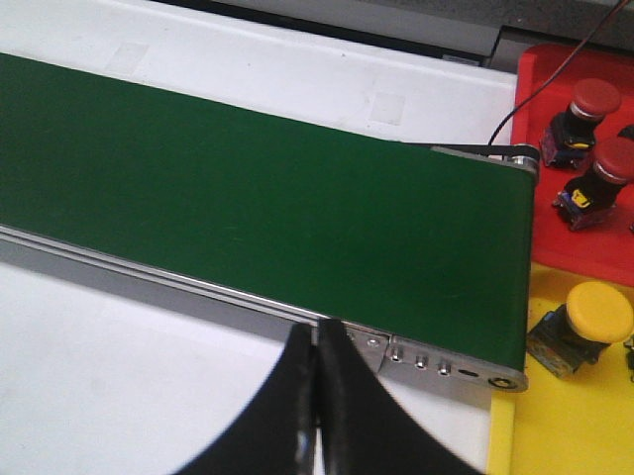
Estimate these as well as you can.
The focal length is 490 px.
- real distance the green belt at <247, 189> to the red tray at <556, 247>: 10.0 inches
- nearer to lens (the red tray at <556, 247> / the green belt at <247, 189>): The green belt
- more distant: point <290, 134> or point <208, 256>: Point <290, 134>
- point <373, 114>–point <451, 24> distance: 4.8 inches
- farther from lens, point <451, 24> or point <446, 422>: Point <451, 24>
- camera depth of point <139, 47>: 20.9 inches
- Euclidean distance point <290, 134> to point <513, 156>: 6.6 inches
